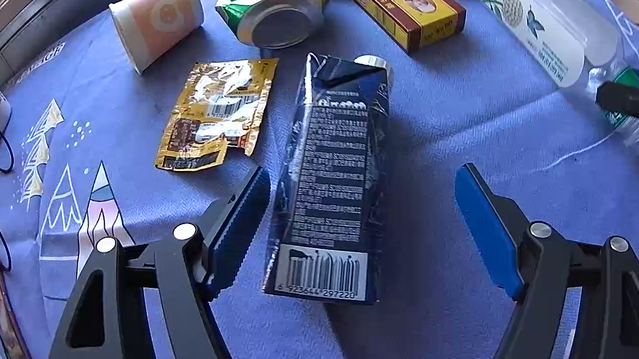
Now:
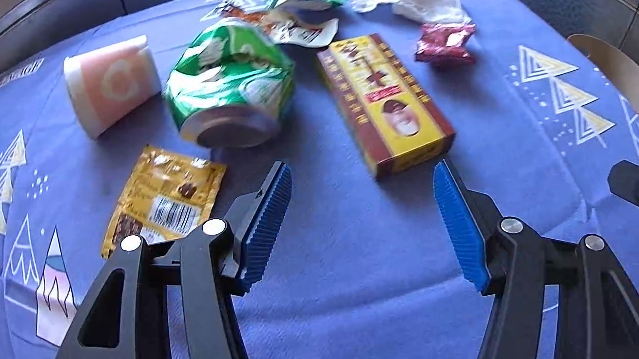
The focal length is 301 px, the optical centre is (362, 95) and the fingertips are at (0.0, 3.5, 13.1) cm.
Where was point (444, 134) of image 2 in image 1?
[457, 11]
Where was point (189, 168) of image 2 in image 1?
[242, 67]
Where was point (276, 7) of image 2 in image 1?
out of view
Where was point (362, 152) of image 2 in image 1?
[392, 33]
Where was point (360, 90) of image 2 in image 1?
out of view
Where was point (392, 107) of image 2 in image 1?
out of view
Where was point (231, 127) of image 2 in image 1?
[285, 15]
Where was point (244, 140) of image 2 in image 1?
[292, 36]
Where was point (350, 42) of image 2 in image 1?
out of view
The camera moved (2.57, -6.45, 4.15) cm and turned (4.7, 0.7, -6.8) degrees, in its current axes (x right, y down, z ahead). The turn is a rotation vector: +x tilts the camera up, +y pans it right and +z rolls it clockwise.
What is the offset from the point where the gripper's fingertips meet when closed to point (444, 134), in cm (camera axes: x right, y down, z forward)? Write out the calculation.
In image 1: (457, 11)
Lens distortion: too large to triangulate
Estimated depth ≈ 18.8 cm
Right of the camera ≈ 5.3 cm
Down from the camera ≈ 2.5 cm
From the fingertips = (right, down, depth) − fingertips = (5.3, 2.5, 18.8) − (0.0, 3.5, 13.1) = (5.3, -1.0, 5.7) cm
Is that point where the fingertips would close? no
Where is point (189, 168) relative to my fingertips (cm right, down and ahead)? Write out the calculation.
In image 1: (242, 67)
Lens distortion: too large to triangulate
Estimated depth ≈ 18.0 cm
Right of the camera ≈ -12.0 cm
Down from the camera ≈ 5.1 cm
From the fingertips = (right, down, depth) − fingertips = (-12.0, 5.1, 18.0) − (0.0, 3.5, 13.1) = (-12.0, 1.6, 4.9) cm
Is that point where the fingertips would close? no
